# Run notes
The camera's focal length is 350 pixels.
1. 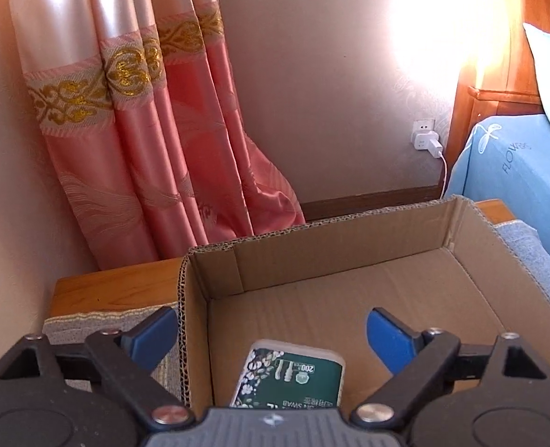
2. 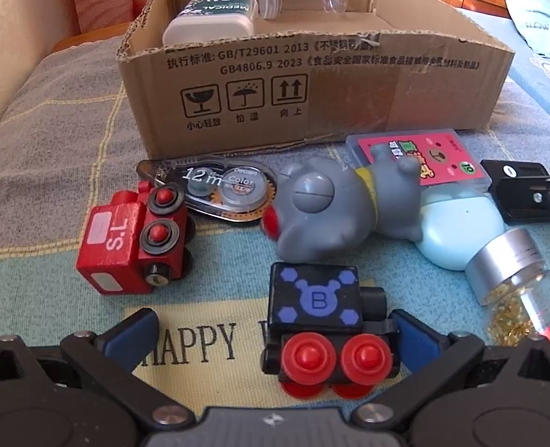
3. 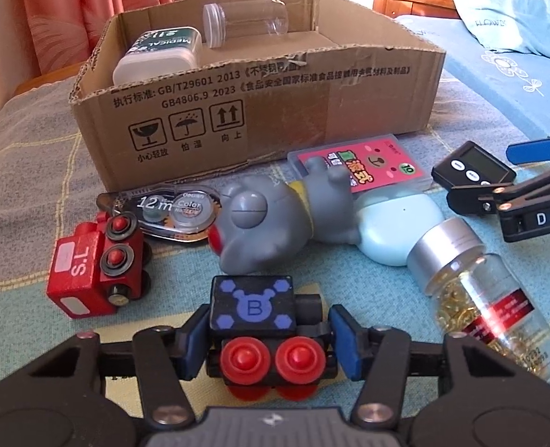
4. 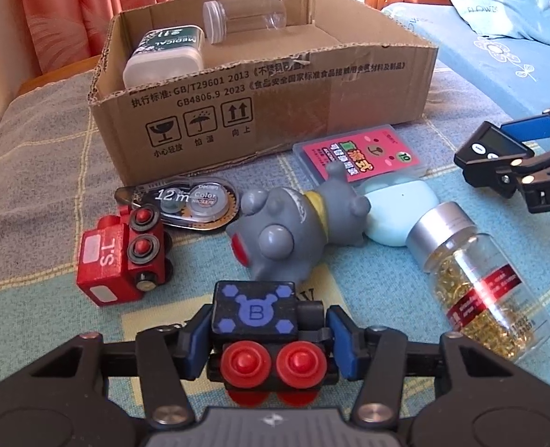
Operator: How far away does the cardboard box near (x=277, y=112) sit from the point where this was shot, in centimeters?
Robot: 22.6 centimetres
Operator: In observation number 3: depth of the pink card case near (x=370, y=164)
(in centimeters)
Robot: 22.7 centimetres
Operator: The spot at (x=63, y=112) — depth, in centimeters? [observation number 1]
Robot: 30.1 centimetres
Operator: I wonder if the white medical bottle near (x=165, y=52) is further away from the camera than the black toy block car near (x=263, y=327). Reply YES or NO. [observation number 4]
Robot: YES
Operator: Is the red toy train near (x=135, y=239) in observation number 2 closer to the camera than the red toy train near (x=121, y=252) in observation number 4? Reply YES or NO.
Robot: YES
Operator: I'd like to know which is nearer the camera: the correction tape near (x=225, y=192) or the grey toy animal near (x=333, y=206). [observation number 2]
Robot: the grey toy animal
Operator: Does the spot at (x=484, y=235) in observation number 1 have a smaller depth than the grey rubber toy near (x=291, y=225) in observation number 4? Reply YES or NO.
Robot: NO
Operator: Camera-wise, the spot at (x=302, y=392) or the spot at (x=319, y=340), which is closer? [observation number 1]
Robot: the spot at (x=302, y=392)
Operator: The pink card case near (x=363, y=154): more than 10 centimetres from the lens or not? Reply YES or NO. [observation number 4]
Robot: YES
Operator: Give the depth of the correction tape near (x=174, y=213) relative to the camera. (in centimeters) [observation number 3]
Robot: 19.5 centimetres
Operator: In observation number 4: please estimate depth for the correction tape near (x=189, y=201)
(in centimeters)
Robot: 21.3 centimetres
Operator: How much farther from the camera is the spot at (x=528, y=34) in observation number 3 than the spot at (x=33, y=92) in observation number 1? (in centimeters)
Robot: 53.5 centimetres
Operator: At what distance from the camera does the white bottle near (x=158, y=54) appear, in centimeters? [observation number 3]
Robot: 22.9 centimetres
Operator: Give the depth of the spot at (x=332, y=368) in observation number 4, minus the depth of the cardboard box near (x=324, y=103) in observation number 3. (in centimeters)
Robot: -9.0 centimetres
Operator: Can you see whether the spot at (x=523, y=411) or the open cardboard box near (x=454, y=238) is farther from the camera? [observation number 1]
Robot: the open cardboard box near (x=454, y=238)
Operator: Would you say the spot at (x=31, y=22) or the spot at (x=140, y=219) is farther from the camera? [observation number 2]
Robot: the spot at (x=31, y=22)
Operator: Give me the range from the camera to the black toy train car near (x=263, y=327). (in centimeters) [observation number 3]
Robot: 12.6 centimetres
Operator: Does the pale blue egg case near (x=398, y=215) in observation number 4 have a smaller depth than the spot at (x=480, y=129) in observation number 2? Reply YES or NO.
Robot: YES
